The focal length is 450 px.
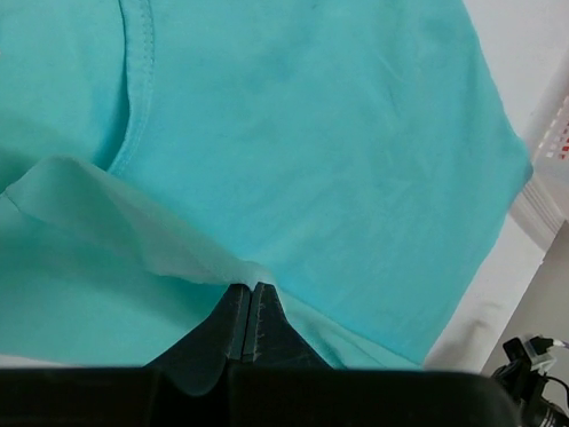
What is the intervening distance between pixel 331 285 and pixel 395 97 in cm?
16.3

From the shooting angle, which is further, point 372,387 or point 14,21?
point 14,21

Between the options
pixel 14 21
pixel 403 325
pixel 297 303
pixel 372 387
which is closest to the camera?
pixel 372 387

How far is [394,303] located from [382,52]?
10.42 inches

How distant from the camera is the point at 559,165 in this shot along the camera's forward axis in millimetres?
548

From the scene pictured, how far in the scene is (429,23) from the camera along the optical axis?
35.3 centimetres

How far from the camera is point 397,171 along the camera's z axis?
1.297 ft

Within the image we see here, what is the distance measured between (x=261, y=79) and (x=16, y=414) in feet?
0.85

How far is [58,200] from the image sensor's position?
0.21 metres

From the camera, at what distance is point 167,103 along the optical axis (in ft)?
0.78

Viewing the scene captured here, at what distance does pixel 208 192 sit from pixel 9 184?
10.8 cm

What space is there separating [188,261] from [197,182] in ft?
0.19

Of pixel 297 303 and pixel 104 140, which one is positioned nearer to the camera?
pixel 104 140

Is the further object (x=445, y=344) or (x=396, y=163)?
(x=445, y=344)

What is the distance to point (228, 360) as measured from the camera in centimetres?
8.2

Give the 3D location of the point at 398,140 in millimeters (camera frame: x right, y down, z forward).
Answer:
(95, -60, 380)

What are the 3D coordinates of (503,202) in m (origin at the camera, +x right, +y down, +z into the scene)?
(0.269, -0.014, 0.561)

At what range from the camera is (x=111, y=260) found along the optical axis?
0.24 meters

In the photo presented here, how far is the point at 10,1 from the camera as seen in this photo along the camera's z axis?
18.0 cm

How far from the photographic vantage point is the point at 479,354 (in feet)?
2.43

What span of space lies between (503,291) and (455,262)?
0.22 m

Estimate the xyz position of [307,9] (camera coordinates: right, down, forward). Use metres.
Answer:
(0.013, -0.121, 0.275)

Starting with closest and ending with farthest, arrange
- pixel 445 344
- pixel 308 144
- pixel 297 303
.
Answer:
pixel 308 144
pixel 297 303
pixel 445 344
